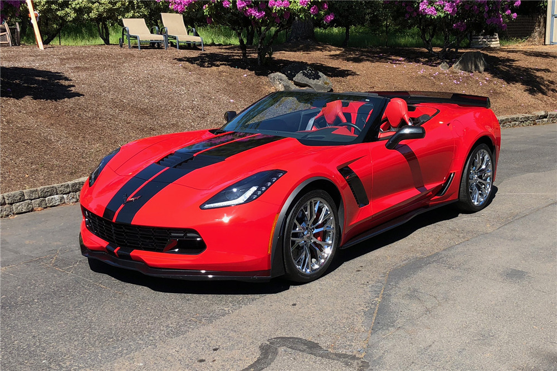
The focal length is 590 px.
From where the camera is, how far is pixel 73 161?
8789 millimetres

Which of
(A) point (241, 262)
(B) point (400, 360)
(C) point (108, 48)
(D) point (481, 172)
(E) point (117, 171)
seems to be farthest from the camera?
(C) point (108, 48)

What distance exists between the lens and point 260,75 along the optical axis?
50.9ft

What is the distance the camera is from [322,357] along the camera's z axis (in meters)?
3.48

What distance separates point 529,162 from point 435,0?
32.3ft

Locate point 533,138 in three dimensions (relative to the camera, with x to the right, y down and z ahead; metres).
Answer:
(5.61, -1.04, 12.85)

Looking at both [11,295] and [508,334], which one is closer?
[508,334]

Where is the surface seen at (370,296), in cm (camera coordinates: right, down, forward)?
(69, 83, 438)

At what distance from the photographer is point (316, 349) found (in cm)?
358

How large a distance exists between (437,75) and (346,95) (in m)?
13.7

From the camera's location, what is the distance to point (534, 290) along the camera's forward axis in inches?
177

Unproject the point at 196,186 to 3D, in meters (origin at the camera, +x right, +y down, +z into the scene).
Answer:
(-0.61, 0.00, 4.34)

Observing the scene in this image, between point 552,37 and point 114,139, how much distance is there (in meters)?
26.9

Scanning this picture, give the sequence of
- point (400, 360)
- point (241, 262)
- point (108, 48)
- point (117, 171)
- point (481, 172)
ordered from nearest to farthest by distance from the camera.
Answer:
point (400, 360), point (241, 262), point (117, 171), point (481, 172), point (108, 48)

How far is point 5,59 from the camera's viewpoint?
14.5 meters

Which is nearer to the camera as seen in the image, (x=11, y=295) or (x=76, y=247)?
(x=11, y=295)

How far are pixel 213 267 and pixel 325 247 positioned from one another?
104 cm

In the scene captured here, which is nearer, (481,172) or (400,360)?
(400,360)

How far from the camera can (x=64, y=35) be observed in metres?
26.8

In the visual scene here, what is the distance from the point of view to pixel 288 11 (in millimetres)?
13852

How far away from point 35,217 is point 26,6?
19475 millimetres

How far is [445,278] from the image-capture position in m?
4.72

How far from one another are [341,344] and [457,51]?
64.4 feet
